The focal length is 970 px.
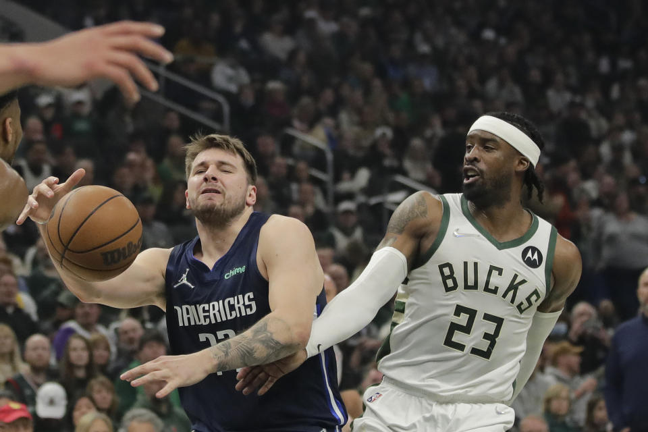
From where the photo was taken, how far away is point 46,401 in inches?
256

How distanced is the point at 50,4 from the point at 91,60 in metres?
11.3

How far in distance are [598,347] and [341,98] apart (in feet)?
18.8

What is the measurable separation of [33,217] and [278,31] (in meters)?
9.96

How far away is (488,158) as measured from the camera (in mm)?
4430

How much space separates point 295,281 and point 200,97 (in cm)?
860

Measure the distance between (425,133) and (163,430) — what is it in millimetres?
7611

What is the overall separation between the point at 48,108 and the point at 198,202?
6196 millimetres

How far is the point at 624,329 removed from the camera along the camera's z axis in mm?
6754

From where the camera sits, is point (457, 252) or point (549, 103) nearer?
point (457, 252)

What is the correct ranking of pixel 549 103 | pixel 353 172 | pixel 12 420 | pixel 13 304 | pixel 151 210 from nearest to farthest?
pixel 12 420
pixel 13 304
pixel 151 210
pixel 353 172
pixel 549 103

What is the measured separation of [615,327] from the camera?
10.5 m

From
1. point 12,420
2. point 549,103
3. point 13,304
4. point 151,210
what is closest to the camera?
point 12,420

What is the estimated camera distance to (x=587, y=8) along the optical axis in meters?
18.5

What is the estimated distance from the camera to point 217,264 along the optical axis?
4184mm

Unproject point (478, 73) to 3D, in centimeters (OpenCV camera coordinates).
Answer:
(247, -227, 1542)

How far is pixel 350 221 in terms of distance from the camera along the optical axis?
1059cm

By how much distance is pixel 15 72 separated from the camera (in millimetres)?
2277

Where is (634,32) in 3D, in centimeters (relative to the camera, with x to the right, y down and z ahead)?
(586, -345, 1825)

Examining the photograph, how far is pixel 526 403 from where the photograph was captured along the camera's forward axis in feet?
26.0

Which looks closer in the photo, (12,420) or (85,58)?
(85,58)

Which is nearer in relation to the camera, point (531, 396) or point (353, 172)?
point (531, 396)

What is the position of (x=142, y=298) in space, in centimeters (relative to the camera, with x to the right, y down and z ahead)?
(-81, 37, 432)
